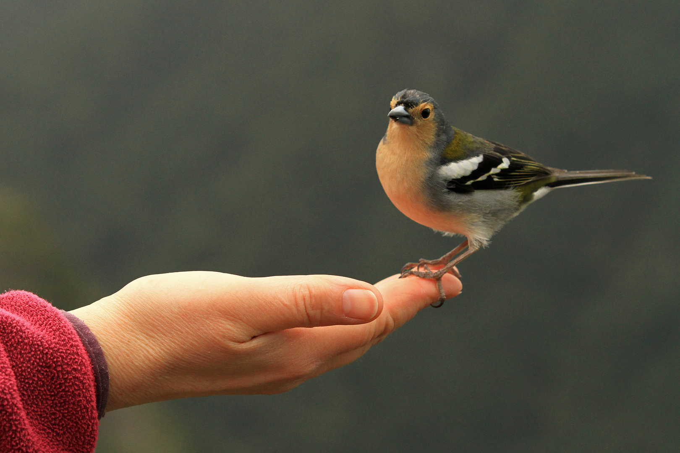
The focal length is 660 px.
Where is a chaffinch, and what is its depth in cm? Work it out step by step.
Location: (459, 179)
Endpoints: (376, 157), (647, 177)
Size in pixels = √((647 − 376)² + (177 − 157)²) = 272 px
True size ≈ 13.0 cm
Depth = focal length × true size / size in pixels = 660 × 13.0 / 272 = 31.5 cm
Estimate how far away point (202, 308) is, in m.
0.26
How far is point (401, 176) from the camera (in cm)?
30.1
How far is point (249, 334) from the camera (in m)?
0.26
